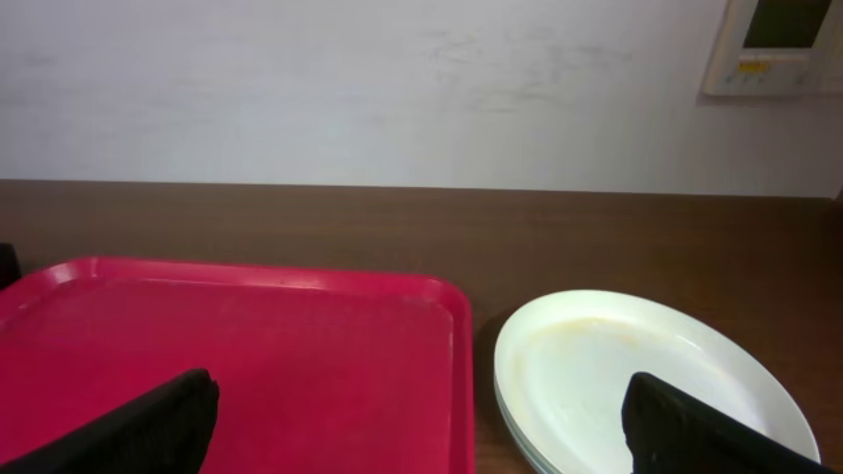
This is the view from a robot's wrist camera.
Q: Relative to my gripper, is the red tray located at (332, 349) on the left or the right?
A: left
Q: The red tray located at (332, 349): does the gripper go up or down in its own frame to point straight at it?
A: down
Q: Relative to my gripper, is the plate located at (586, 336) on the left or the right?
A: right
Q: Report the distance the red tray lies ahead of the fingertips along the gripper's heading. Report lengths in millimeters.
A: 200
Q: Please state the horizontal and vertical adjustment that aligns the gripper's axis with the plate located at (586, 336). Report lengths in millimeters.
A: right 133, down 143
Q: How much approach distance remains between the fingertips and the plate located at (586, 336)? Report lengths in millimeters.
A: 205
